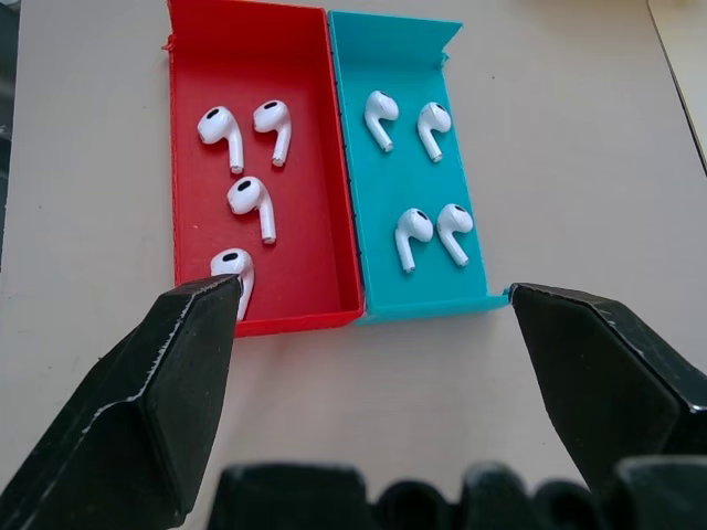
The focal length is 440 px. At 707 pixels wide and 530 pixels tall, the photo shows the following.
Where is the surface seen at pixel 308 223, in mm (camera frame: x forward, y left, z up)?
(206, 18, 19)

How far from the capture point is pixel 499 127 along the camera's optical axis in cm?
25.0

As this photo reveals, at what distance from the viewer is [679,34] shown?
1.026 feet

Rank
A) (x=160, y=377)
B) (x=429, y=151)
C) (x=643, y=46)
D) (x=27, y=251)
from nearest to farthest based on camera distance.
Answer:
(x=160, y=377) → (x=27, y=251) → (x=429, y=151) → (x=643, y=46)

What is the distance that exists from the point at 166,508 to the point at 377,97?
0.670 feet

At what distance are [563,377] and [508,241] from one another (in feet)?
0.517

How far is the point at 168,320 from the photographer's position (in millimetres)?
68

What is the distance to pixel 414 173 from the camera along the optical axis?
0.228m

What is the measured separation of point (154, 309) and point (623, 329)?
0.075 metres

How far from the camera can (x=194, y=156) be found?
0.203 meters

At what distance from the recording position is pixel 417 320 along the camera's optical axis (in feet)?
0.678

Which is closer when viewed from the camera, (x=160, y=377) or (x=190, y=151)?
(x=160, y=377)

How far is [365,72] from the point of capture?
23.8cm

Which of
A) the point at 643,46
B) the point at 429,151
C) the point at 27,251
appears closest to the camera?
the point at 27,251

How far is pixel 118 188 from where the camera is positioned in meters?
0.193

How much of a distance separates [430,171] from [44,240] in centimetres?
18.2

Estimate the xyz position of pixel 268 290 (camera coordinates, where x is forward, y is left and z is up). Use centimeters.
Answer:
(19.3, 3.5, -1.2)

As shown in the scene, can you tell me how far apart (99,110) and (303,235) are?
11.1 cm

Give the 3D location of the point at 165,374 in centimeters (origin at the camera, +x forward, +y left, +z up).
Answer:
(6.1, 2.6, -1.6)

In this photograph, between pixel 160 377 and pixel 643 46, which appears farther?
pixel 643 46

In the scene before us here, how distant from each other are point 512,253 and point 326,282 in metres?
0.101

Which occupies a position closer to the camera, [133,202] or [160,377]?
[160,377]

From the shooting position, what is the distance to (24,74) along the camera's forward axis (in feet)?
0.644
